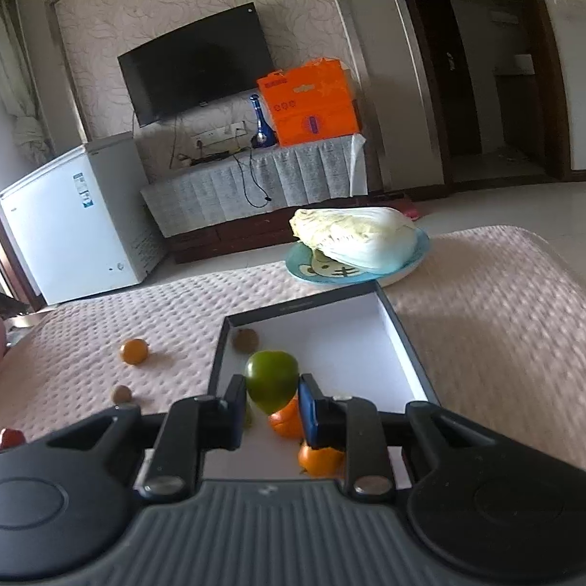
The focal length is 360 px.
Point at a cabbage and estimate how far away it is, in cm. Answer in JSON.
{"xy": [358, 236], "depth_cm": 43.0}
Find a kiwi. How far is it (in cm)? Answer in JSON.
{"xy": [245, 339], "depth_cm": 39.1}
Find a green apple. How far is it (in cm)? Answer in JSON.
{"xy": [270, 384], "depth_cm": 14.3}
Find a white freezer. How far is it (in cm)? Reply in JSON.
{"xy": [72, 226], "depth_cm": 177.6}
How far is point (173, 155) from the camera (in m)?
2.14
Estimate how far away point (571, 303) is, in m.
0.29
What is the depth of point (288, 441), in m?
0.27
